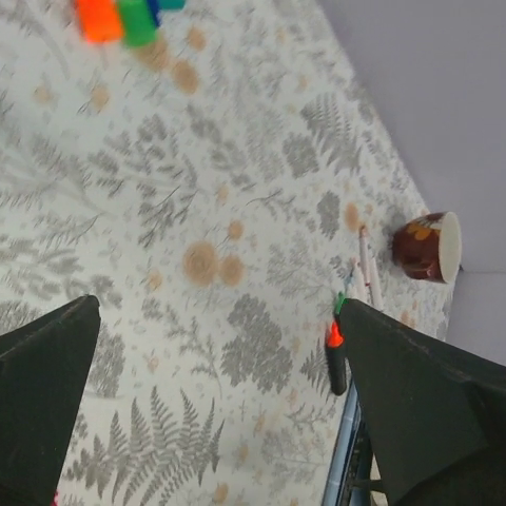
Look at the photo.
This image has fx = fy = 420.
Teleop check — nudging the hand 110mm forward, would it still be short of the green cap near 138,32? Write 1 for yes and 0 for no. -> 1
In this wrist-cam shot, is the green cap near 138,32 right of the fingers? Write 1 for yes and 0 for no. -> 0
